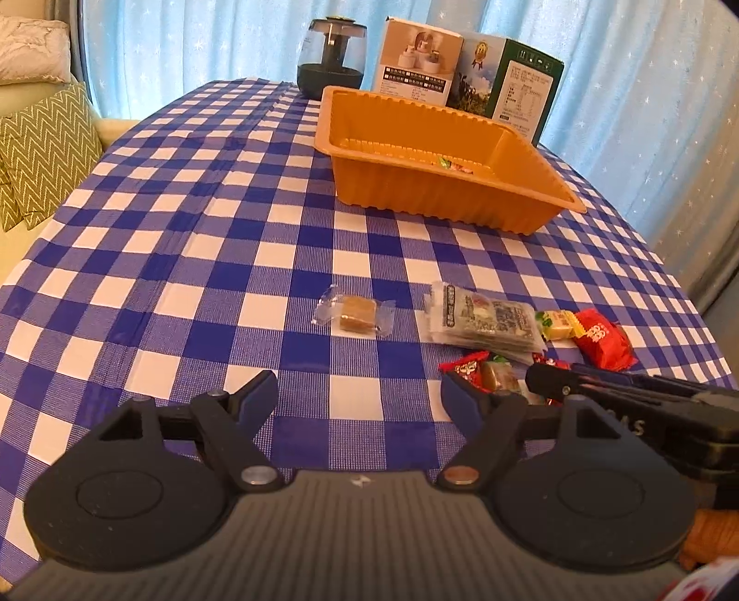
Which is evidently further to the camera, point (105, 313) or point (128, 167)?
point (128, 167)

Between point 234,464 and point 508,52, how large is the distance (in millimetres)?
596

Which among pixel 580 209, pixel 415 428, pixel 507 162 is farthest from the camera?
pixel 507 162

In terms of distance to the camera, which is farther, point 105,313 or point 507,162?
point 507,162

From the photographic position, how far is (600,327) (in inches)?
8.77

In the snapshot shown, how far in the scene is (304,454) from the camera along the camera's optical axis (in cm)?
15.1

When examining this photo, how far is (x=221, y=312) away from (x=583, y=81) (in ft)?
3.337

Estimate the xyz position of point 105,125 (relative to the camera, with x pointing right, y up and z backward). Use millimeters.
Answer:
(-877, 577, -839)

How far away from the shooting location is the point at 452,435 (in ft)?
0.562

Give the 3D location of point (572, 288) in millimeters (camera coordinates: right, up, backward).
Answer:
(211, 4, -295)

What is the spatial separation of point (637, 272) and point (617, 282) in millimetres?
81

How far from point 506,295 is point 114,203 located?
36.1 centimetres

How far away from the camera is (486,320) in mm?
209

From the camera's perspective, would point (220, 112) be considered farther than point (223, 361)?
Yes

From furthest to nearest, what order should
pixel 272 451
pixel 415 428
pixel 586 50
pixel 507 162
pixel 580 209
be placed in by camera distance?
pixel 586 50 > pixel 507 162 > pixel 580 209 > pixel 415 428 > pixel 272 451

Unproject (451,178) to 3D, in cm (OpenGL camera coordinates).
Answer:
(7.7, 9.6, -27.4)

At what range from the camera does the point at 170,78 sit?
847 millimetres

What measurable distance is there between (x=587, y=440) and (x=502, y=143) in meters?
0.463

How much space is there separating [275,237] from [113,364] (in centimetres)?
15.3

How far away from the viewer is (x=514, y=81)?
0.442 m

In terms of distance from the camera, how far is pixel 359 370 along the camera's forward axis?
0.192 m

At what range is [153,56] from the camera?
79.5cm

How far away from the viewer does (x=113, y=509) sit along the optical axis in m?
0.040
